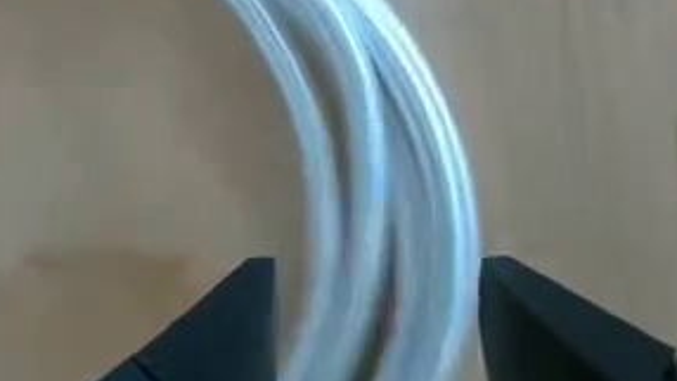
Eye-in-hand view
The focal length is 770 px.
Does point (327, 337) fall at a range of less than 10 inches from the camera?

Yes

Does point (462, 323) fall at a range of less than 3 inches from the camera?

No

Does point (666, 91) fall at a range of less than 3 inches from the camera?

No

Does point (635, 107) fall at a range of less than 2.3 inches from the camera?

No

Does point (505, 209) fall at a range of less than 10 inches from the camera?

Yes

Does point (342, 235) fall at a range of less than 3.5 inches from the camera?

No

